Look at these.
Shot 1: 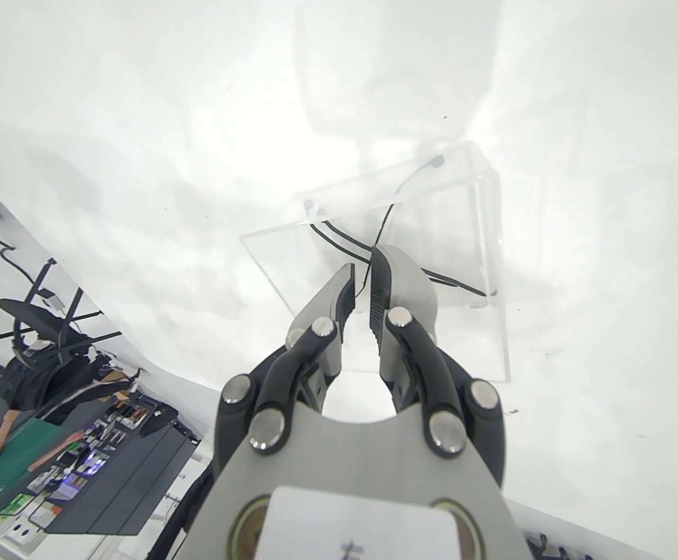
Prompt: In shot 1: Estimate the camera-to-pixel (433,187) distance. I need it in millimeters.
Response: 105 mm

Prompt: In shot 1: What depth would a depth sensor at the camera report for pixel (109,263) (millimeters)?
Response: 228 mm

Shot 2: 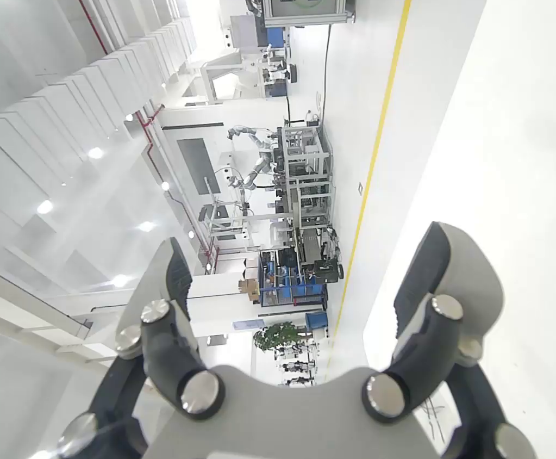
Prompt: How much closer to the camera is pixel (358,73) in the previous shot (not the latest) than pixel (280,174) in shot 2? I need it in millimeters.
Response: 4152 mm

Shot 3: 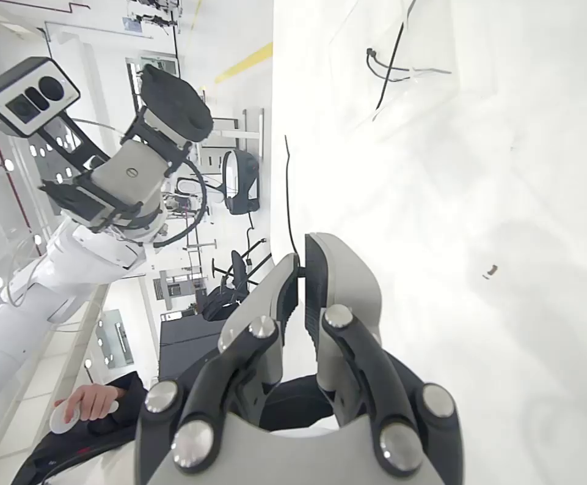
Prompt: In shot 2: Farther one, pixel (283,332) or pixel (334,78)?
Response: pixel (283,332)

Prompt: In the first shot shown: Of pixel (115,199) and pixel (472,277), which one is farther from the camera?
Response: pixel (115,199)

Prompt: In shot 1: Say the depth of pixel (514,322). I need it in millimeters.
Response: 133 mm

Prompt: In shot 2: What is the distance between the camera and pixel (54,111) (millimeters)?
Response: 2988 mm

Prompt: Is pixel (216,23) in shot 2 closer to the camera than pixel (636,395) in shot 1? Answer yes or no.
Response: no

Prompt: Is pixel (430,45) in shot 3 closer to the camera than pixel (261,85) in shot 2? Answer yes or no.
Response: yes

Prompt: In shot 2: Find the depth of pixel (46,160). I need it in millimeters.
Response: 3095 mm

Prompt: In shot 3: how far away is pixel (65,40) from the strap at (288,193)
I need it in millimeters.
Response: 6828 mm

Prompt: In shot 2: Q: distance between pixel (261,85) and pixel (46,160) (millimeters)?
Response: 3940 mm

